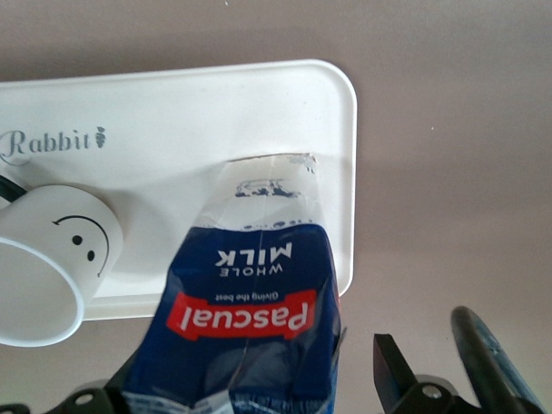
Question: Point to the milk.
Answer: column 250, row 293

